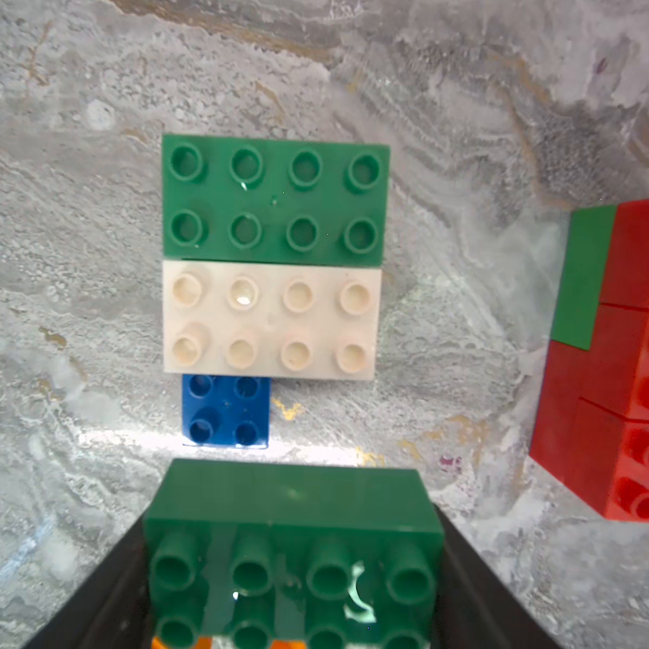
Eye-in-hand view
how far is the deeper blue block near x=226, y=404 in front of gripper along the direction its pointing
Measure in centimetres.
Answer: 4 centimetres.
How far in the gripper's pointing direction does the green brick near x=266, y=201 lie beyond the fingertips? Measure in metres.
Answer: 0.04 metres.
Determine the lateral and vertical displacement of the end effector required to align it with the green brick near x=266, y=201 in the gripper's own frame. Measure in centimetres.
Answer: Left: 1 centimetre; up: 7 centimetres.
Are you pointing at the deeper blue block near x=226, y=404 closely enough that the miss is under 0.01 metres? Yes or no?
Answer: No.
